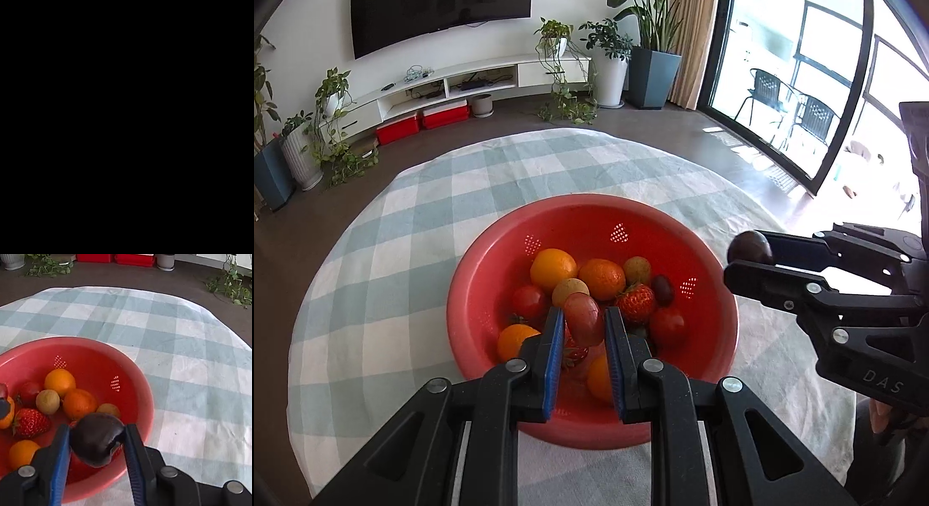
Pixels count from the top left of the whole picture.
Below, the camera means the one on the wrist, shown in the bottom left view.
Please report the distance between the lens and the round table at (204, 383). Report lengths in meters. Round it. 0.28 meters
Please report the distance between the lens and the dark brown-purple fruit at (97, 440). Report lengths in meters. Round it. 0.11 meters
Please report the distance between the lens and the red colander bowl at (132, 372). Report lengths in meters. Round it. 0.23 meters
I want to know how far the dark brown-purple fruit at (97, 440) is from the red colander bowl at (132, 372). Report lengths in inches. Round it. 5 inches
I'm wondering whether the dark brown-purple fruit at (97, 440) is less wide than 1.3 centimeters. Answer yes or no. no
